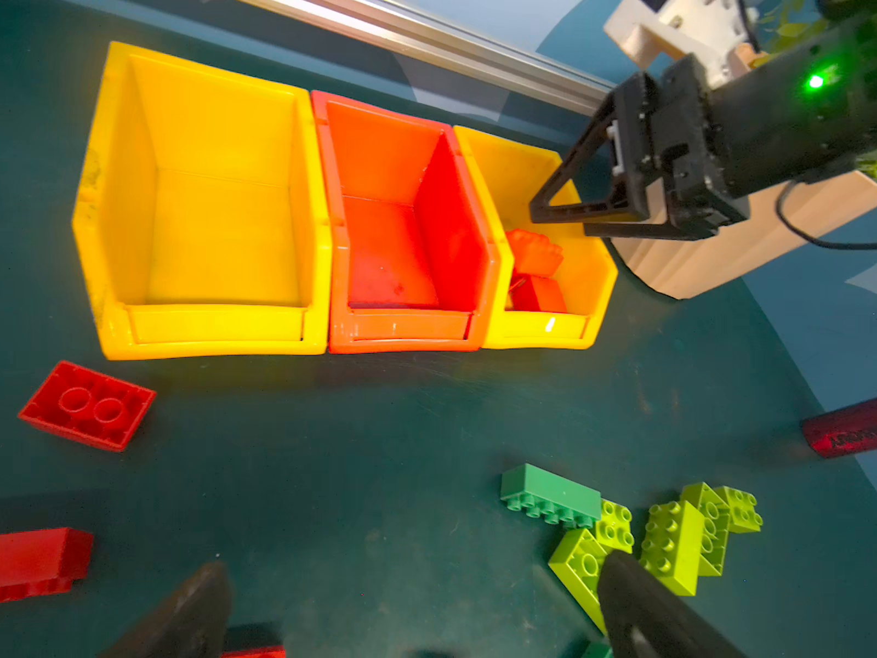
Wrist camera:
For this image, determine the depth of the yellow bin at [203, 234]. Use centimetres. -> 27.2 centimetres or so.
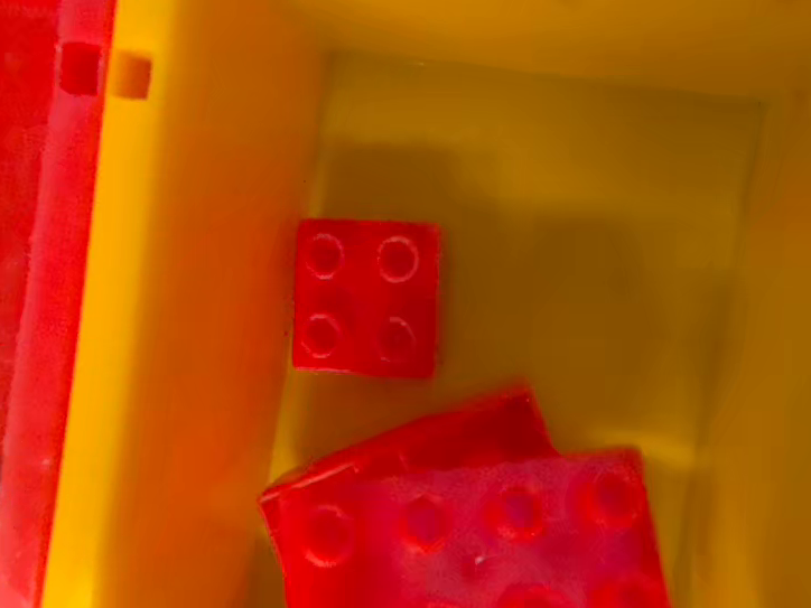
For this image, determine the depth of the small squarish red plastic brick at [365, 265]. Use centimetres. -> 16.1 centimetres or so.
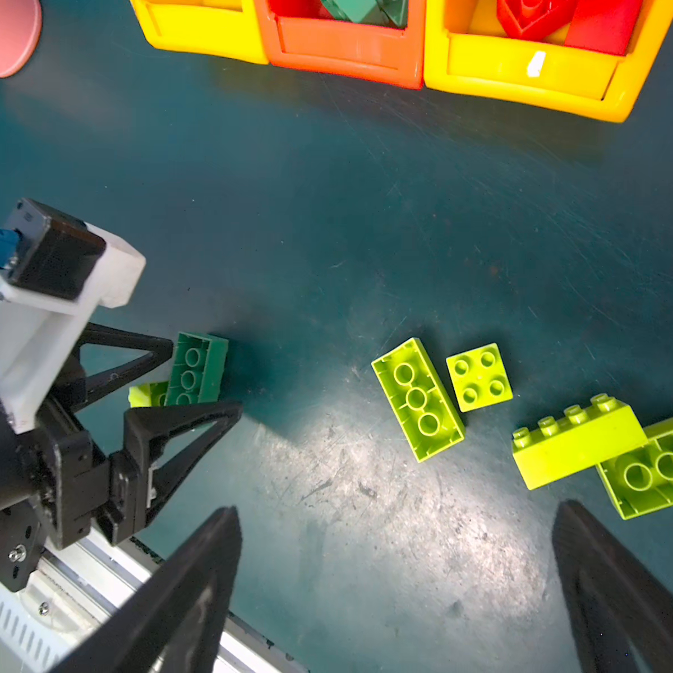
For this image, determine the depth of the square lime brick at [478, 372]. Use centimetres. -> 23.0 centimetres or so.
